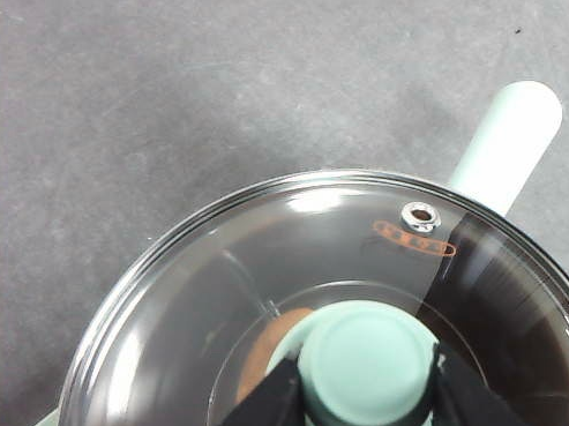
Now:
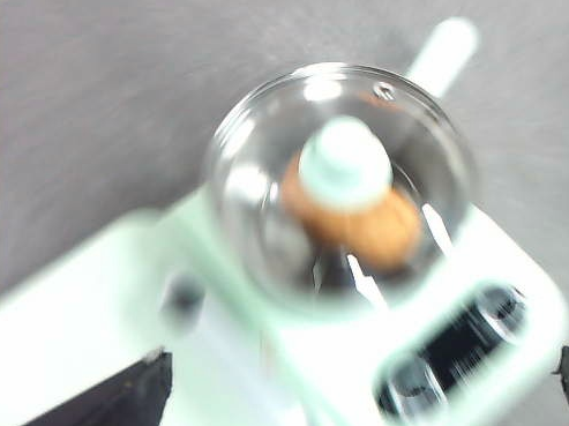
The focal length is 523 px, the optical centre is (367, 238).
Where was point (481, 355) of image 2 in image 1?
out of view
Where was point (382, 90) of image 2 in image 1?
[418, 216]
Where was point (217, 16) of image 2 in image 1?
[172, 74]
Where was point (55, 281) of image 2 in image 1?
out of view
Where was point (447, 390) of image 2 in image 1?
out of view
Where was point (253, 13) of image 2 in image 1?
[221, 68]
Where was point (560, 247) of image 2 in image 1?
out of view
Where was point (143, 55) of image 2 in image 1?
[66, 132]
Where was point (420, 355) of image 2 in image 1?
out of view
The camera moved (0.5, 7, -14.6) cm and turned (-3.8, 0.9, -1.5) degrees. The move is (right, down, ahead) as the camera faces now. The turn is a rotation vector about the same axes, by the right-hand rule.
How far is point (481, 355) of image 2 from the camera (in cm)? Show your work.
Same point in image 1: out of view, so can't triangulate
Depth by eye ≈ 36.3 cm
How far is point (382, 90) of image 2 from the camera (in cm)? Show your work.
Same point in image 1: (418, 216)
Lens distortion: small
Corrected for the turn = (418, 216) rotated by (3.8, -0.9, 1.5) degrees = (411, 182)
Shift in y = 182 − 90 = 92 px
Pixels from centre = 182 − 238 = -56 px
Depth = (focal length × move down − pixels from centre × move ahead) ÷ shift = (523 × 7 − (-56) × (-14.6)) ÷ 92 = (3661 − 817.6) ÷ 92 = 2843.4 ÷ 92 = 30.9 cm
